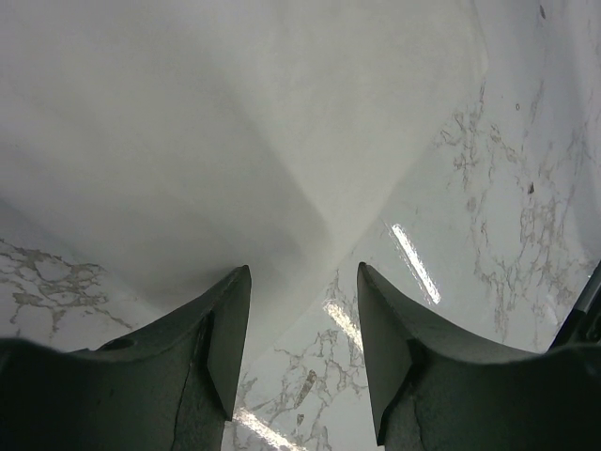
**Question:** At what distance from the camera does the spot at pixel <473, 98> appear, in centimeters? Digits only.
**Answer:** 27.6

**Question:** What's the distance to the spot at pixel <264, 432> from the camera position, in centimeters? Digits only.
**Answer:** 22.4

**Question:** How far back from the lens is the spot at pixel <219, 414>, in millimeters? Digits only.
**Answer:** 98

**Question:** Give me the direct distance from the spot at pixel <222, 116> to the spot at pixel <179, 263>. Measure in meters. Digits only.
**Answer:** 0.073

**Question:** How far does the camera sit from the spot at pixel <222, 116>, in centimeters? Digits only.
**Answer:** 17.0

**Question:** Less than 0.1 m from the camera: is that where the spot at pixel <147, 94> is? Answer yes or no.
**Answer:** no

